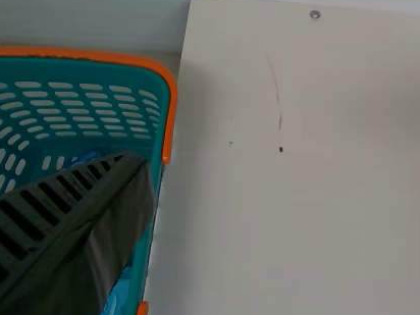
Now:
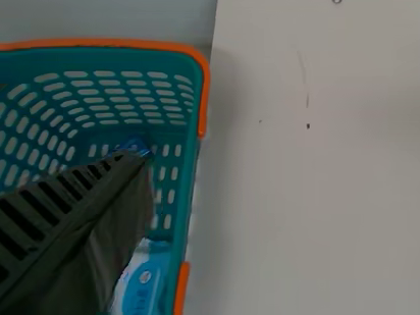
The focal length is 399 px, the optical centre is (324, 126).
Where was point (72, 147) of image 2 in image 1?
[23, 160]
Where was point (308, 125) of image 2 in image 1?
[280, 147]
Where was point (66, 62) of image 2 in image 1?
[17, 72]
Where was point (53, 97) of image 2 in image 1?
[1, 107]
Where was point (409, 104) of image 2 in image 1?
[385, 128]
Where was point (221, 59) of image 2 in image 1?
[190, 75]
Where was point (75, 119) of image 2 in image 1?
[27, 130]
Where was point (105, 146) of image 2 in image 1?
[61, 158]
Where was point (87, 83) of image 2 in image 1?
[41, 93]
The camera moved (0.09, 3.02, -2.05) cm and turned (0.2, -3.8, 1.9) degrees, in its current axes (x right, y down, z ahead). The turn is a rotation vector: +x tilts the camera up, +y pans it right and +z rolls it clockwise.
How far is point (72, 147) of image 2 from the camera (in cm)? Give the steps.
Match in image 1: (23, 160)
Lens distortion: small
With the camera's turn undone = (23, 160) rotated by (-0.2, 3.8, -1.9) degrees = (64, 169)
Disparity in y = 169 - 147 = 22 px
Pixels from centre = 169 - 126 = 43 px
Depth = (focal length * move down - pixels from centre * move ahead) / disparity = (399 * 3.02 - 43 * (-2.05)) / 22 = (1204.98 - (-88.15)) / 22 = 1293.13 / 22 = 58.8 cm
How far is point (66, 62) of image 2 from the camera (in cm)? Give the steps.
Match in image 1: (17, 72)
Lens distortion: too large to triangulate
Depth by eye ≈ 48.2 cm
